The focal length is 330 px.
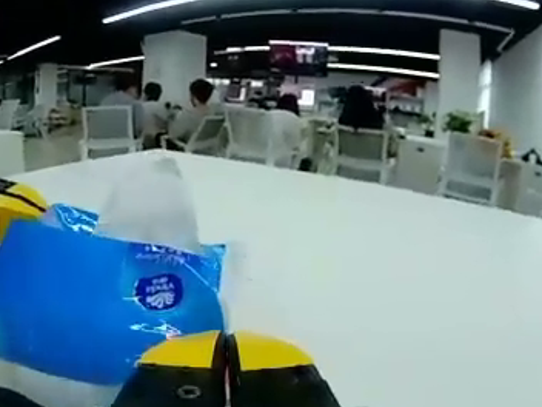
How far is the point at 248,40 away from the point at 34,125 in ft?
12.004

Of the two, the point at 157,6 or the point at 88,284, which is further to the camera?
the point at 157,6

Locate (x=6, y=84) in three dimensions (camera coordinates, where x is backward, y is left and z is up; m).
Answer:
(-3.894, 4.402, 2.020)

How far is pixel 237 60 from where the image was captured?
4.424 m

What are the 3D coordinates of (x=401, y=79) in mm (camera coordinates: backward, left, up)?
(-4727, -2169, 1944)

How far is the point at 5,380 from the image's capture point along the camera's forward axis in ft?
0.516

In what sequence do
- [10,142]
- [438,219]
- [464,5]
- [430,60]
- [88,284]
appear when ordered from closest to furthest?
[88,284]
[438,219]
[10,142]
[464,5]
[430,60]

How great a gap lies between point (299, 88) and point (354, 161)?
3.814 ft

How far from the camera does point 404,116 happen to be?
4766 mm

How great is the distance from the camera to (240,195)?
708mm

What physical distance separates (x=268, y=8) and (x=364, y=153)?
10.688 feet

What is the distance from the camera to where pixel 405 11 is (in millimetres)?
3959

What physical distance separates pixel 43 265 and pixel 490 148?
2890 millimetres

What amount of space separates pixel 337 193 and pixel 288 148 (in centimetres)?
206.7

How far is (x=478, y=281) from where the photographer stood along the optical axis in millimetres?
385

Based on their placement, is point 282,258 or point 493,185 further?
point 493,185

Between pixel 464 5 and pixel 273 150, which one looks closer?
pixel 273 150

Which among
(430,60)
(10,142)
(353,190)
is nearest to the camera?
(353,190)

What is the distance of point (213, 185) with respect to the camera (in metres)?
0.758

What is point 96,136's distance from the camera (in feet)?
8.230

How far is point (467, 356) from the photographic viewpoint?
0.811 ft

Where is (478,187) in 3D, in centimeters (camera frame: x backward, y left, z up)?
(-233.4, -175.0, 10.8)

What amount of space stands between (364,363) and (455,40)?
544.9 centimetres
